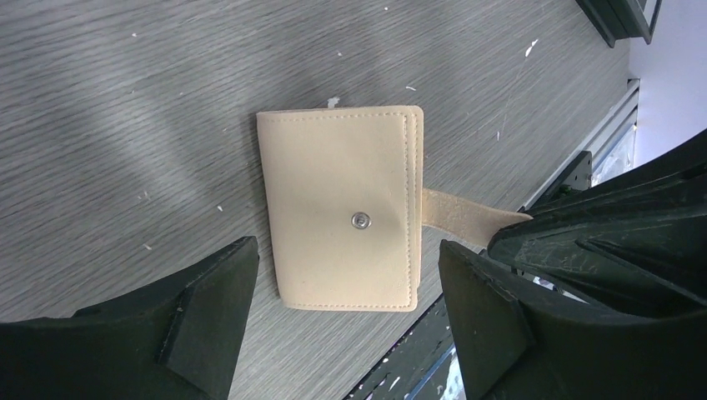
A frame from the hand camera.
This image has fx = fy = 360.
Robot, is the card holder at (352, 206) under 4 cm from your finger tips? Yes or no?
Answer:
Yes
